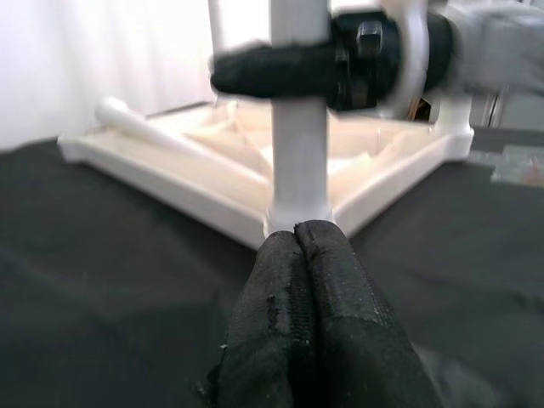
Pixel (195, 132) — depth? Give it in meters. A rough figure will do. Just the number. 0.54
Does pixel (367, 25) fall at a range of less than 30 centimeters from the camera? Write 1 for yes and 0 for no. 1
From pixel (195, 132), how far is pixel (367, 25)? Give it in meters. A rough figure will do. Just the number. 0.41
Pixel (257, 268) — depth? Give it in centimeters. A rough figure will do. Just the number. 8
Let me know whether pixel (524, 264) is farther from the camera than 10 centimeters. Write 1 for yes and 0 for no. 1
